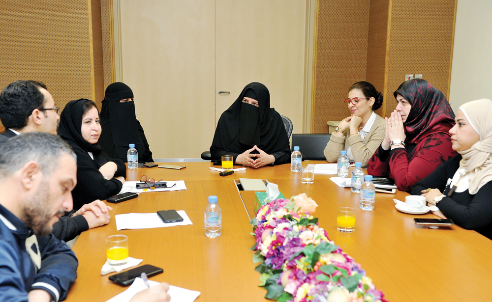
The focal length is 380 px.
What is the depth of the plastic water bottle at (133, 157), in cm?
292.0
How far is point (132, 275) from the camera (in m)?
1.227
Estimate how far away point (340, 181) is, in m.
2.455
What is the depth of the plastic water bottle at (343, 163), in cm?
279.1
